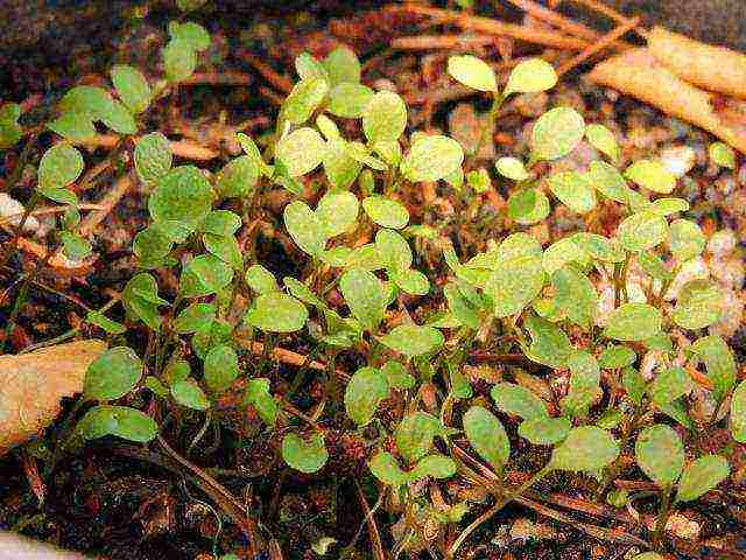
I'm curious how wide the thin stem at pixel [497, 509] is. 0.001 meters.
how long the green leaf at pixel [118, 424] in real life 0.011 meters.
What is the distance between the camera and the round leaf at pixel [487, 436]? 0.211 meters.
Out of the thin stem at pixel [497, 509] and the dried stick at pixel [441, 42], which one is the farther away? The dried stick.
